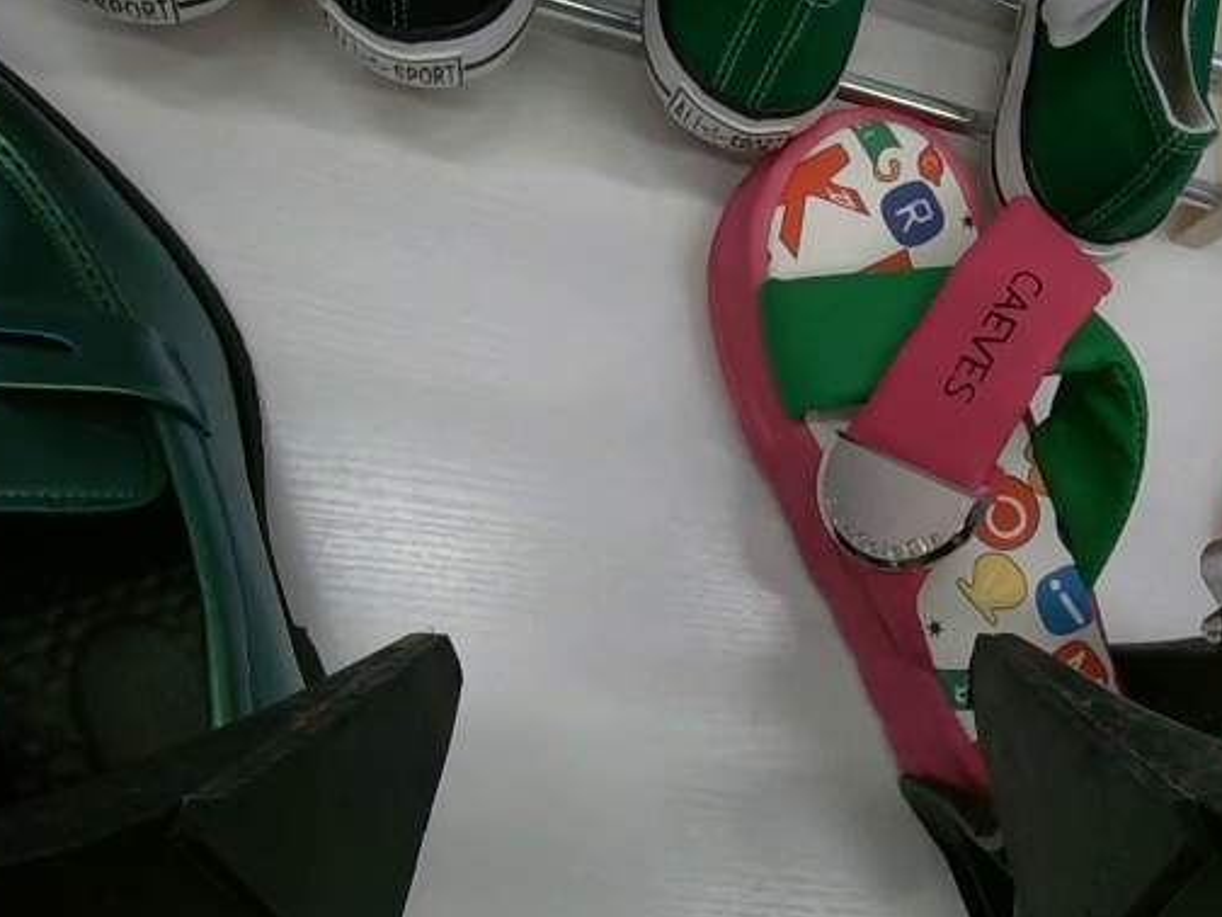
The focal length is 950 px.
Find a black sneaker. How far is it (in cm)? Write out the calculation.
Pixel: (427, 20)
Edges: (326, 20), (527, 20)
Apparent size = 527 - 326 = 201 px
Actual size ≈ 5.6 cm
Distance = focal length · actual size / apparent size = 950 · 5.6 / 201 = 26.5 cm
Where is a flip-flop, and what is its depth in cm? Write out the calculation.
Pixel: (900, 328)
Edges: (785, 509), (1126, 350)
Apparent size = √((1126 - 785)² + (509 - 350)²) = 376 px
Actual size ≈ 12.0 cm
Distance = focal length · actual size / apparent size = 950 · 12.0 / 376 = 30.3 cm
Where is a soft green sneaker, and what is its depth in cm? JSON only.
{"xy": [1106, 129], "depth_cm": 29.2}
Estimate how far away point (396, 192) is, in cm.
31.2
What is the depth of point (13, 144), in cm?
24.3
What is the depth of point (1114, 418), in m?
0.311
